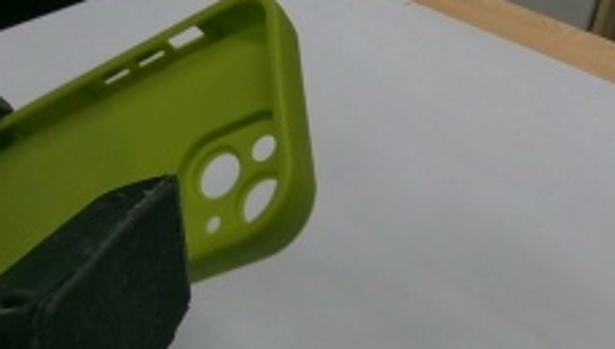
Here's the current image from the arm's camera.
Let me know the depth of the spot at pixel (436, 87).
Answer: Roughly 0.399 m from the viewpoint.
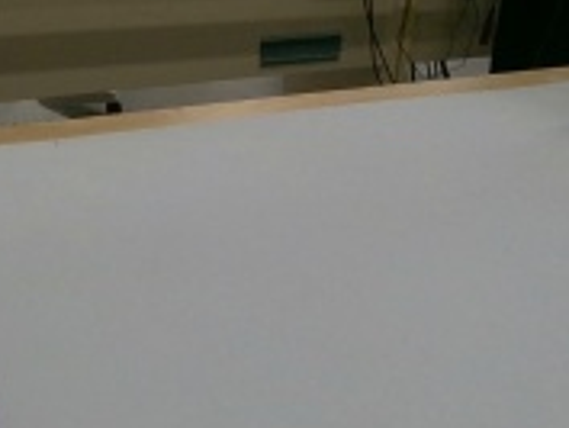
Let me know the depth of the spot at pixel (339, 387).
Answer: Roughly 0.247 m from the viewpoint.
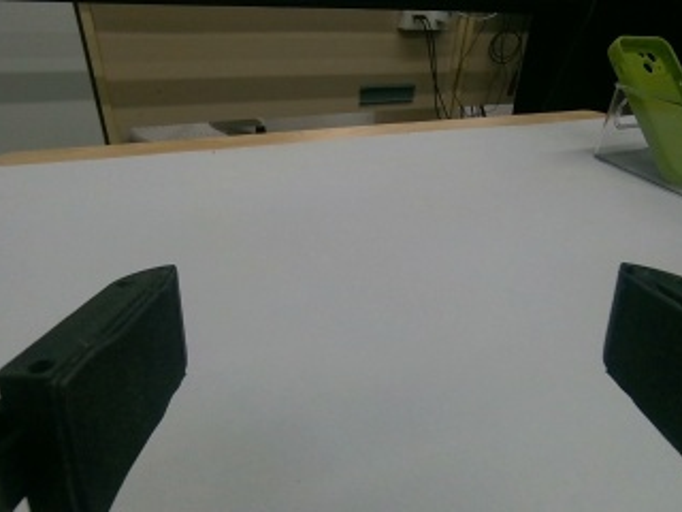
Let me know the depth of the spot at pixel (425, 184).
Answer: Roughly 0.391 m from the viewpoint.
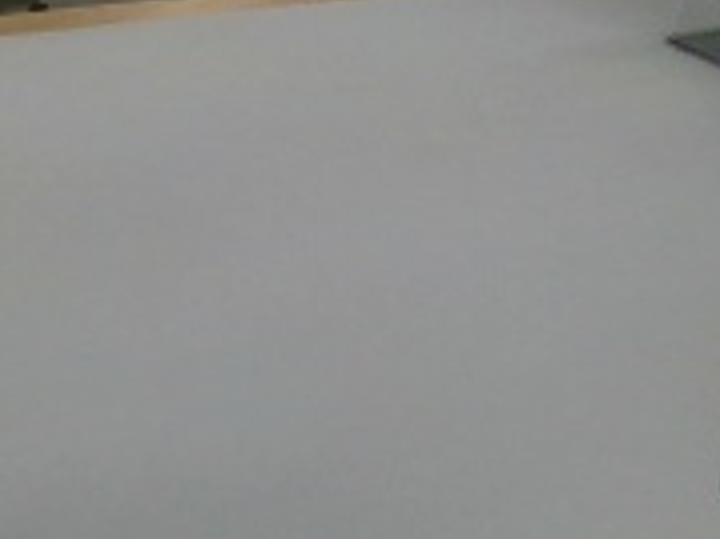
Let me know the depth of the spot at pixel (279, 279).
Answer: Roughly 0.265 m from the viewpoint.
